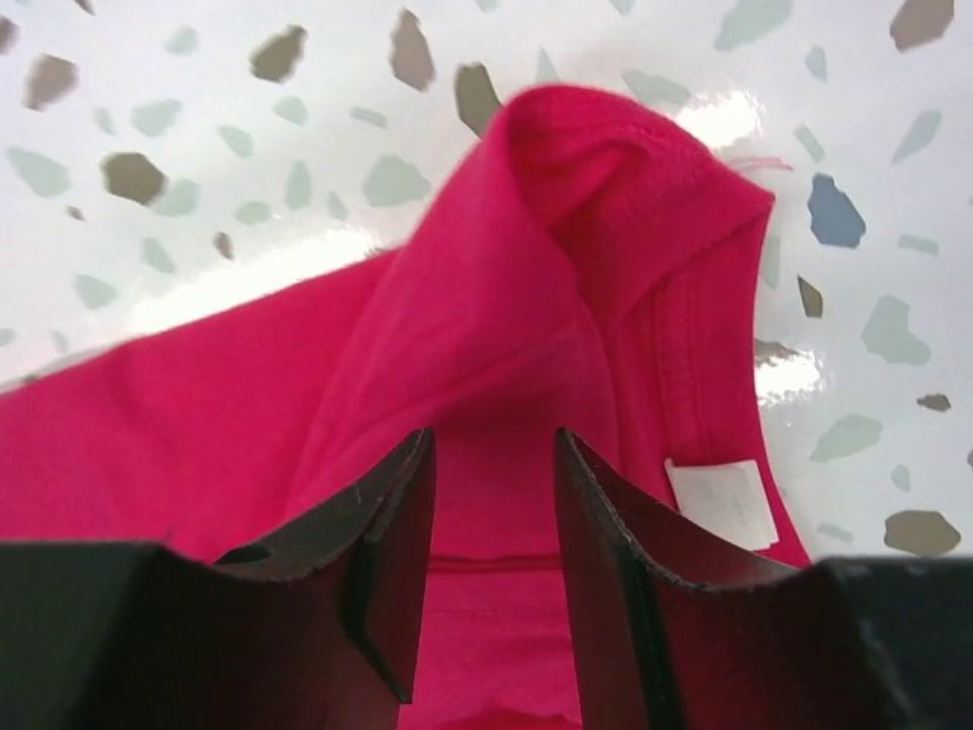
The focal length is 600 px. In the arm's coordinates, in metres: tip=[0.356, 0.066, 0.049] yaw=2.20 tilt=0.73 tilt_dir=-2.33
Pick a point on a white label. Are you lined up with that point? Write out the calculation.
White label: pixel (722, 504)
Going straight down, the gripper lands at: (500, 435)
Gap right in the image ≈ 0.060 m
Gap up in the image ≈ -0.021 m
Image right, in the arm's axes = (cos(yaw), sin(yaw)) = (cos(2.20), sin(2.20)) = (-0.589, 0.808)
Image up, in the arm's axes = (-sin(yaw), cos(yaw)) = (-0.808, -0.589)
Move = gap right × image right + gap up × image up = 0.060 × (-0.589, 0.808) + (-0.021) × (-0.808, -0.589) = (-0.018, 0.061) m
New position = tip + move = (0.356, 0.066) + (-0.018, 0.061) = (0.338, 0.127) m
Length of the move = √((-0.018)² + 0.061²) = 0.064 m
Lined up (within 0.02 m)? 0.064 ≥ 0.02, so no
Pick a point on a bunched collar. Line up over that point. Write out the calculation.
Bunched collar: pixel (608, 183)
Going straight down, the gripper lands at: (500, 435)
Gap right in the image ≈ 0.027 m
Gap up in the image ≈ 0.064 m
Image right, in the arm's axes = (cos(yaw), sin(yaw)) = (cos(2.20), sin(2.20)) = (-0.589, 0.808)
Image up, in the arm's axes = (-sin(yaw), cos(yaw)) = (-0.808, -0.589)
Move = gap right × image right + gap up × image up = 0.027 × (-0.589, 0.808) + 0.064 × (-0.808, -0.589) = (-0.068, -0.016) m
New position = tip + move = (0.356, 0.066) + (-0.068, -0.016) = (0.288, 0.050) m
Length of the move = √((-0.068)² + (-0.016)²) = 0.070 m
Already lined up (within 0.02 m)? 0.070 ≥ 0.02, so no
